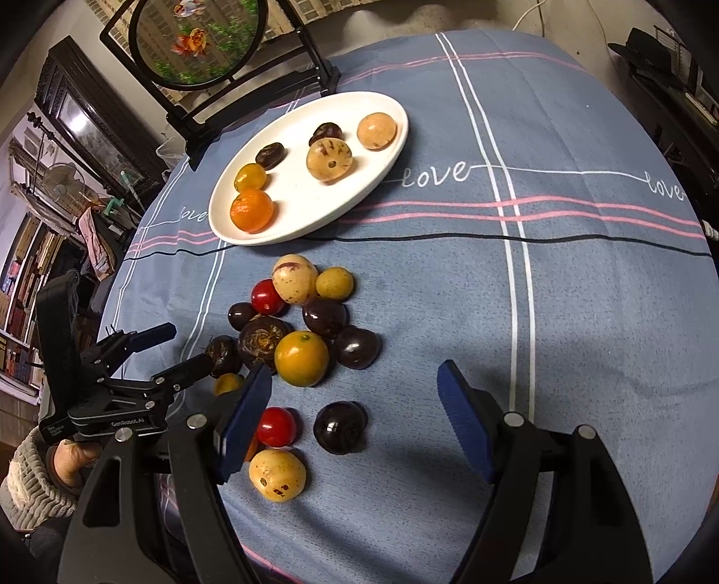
Of the two, the big yellow-orange fruit located at (x=300, y=353) and the tan round fruit located at (x=378, y=128), the one nearest the camera is the big yellow-orange fruit.
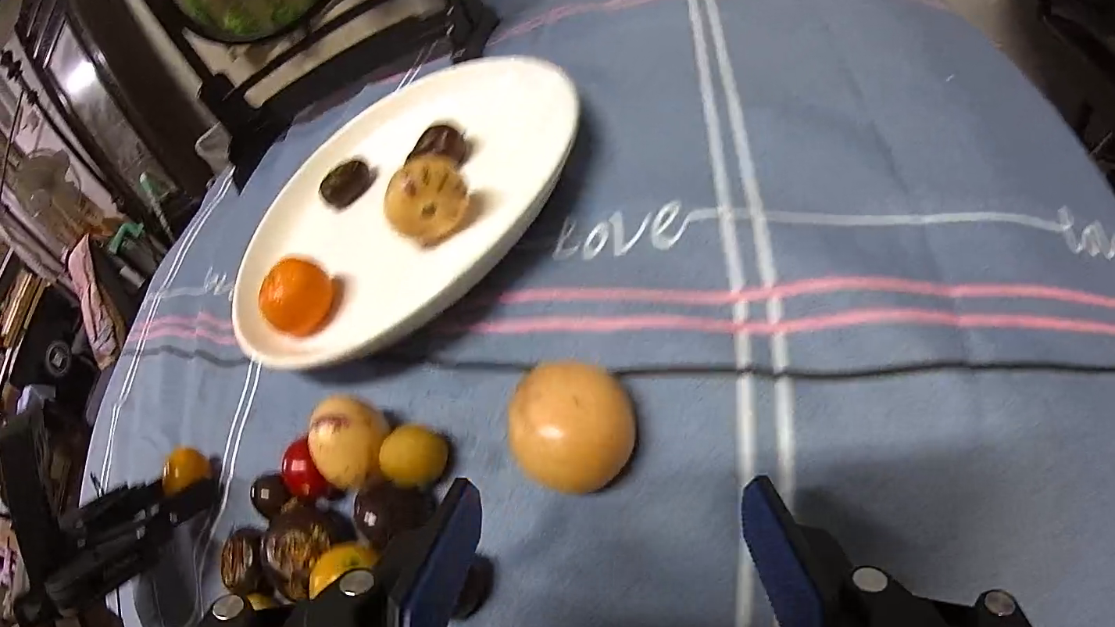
Of the two, the plate and the dark purple fruit located at (x=384, y=510), the one nearest the camera is the dark purple fruit.
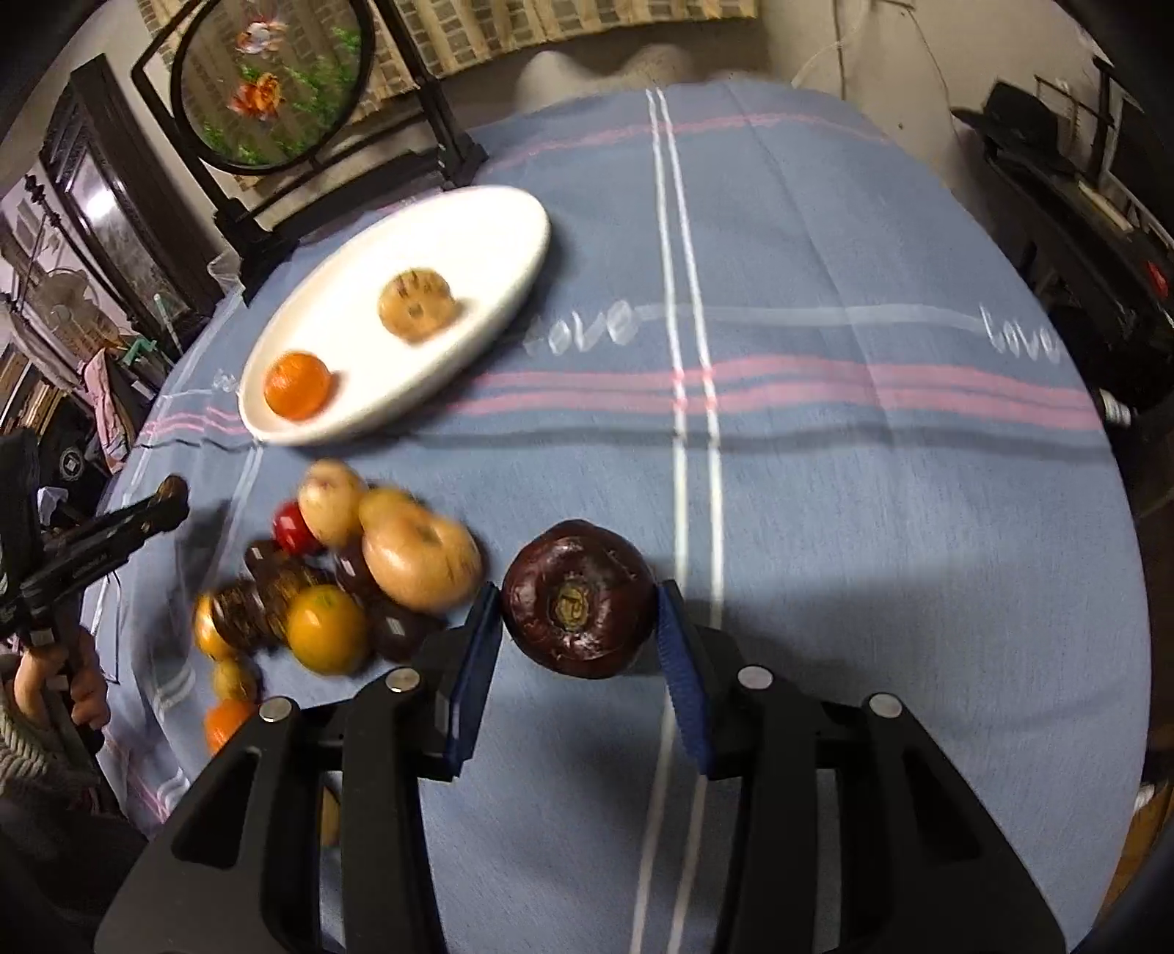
Of the two, the dark purple wrinkled fruit located at (x=577, y=591) and the plate, the one nearest the camera is the dark purple wrinkled fruit.
